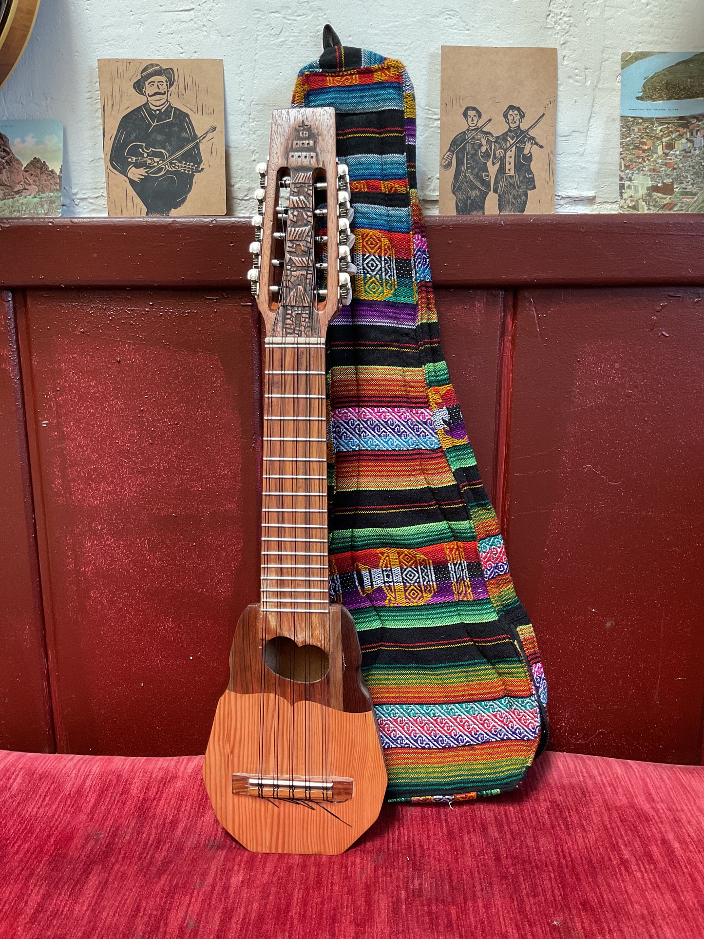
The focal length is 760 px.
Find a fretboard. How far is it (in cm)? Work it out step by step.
Location: (294, 478)
Opposite edges: (293, 339), (294, 611)
Size in the image = sqrt((294 - 293)^2 + (611 - 339)^2) = 272 px
Physical size ≈ 22.8 cm
Distance from the camera = focal length * physical size / size in the image = 760 * 22.8 / 272 = 63.7 cm
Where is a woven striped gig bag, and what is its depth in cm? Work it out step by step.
Location: (417, 485)
Opposite edges: (338, 45), (462, 795)
Size in the image = sqrt((462 - 338)^2 + (795 - 45)^2) = 760 px
Physical size ≈ 69.6 cm
Distance from the camera = focal length * physical size / size in the image = 760 * 69.6 / 760 = 69.6 cm
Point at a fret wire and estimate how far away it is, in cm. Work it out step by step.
Location: (295, 590)
Opposite edges: (264, 591), (329, 590)
Size in the image = sqrt((329 - 264)^2 + (591 - 590)^2) = 65 px
Physical size ≈ 5.4 cm
Distance from the camera = focal length * physical size / size in the image = 760 * 5.4 / 65 = 63.1 cm
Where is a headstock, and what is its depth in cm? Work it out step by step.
Location: (302, 226)
Opposite edges: (298, 337), (306, 108)
Size in the image = sqrt((306 - 298)^2 + (337 - 108)^2) = 229 px
Physical size ≈ 18.6 cm
Distance from the camera = focal length * physical size / size in the image = 760 * 18.6 / 229 = 61.7 cm
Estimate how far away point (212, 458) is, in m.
0.75
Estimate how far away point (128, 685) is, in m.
0.79
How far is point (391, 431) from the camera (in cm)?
68.9
